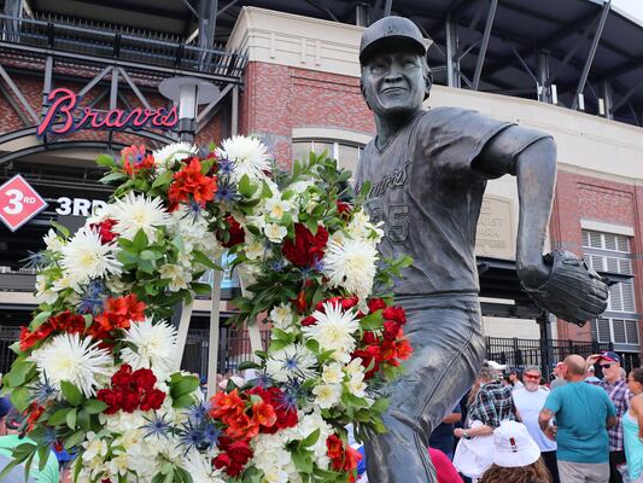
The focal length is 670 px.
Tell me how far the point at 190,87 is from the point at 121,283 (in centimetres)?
505

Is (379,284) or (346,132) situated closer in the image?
(379,284)

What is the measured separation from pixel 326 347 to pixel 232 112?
18339mm

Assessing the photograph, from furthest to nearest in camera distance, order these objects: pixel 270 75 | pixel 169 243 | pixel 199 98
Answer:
pixel 270 75 → pixel 199 98 → pixel 169 243

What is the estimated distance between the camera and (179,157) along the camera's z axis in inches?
92.5

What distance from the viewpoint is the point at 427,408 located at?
2.62 m

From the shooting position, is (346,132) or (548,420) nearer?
(548,420)

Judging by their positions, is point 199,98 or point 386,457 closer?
point 386,457

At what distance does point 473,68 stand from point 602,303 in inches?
1241

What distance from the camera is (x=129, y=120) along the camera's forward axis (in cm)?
1792

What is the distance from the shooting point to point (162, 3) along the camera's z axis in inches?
921

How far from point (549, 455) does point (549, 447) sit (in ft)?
0.74

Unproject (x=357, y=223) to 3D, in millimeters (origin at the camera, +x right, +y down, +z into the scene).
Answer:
(132, -64, 2459)

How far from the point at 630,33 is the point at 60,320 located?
32.2 m

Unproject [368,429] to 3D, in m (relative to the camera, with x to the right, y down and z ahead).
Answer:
(0.16, 0.66, 2.36)

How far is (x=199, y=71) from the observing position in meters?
19.8

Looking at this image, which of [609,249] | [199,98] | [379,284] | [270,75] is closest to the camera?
[379,284]

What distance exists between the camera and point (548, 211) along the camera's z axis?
8.31 feet

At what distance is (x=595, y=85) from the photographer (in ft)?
109

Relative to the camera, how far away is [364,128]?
20751mm

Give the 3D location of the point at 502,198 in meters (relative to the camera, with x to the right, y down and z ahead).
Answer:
(6.48, -1.53, 24.10)

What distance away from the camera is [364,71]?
3.24m

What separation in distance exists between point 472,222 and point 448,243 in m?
0.23
